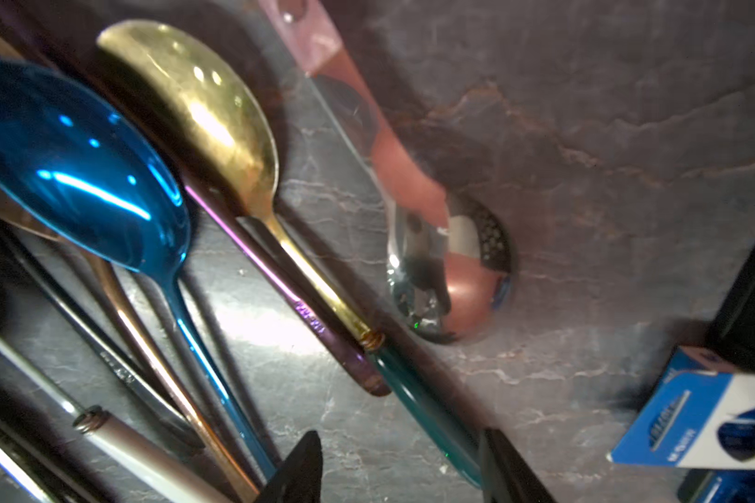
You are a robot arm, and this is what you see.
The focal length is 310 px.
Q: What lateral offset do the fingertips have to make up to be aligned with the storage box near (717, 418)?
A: 12.5 cm to the right
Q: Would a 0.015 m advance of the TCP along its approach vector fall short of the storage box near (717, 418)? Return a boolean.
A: true
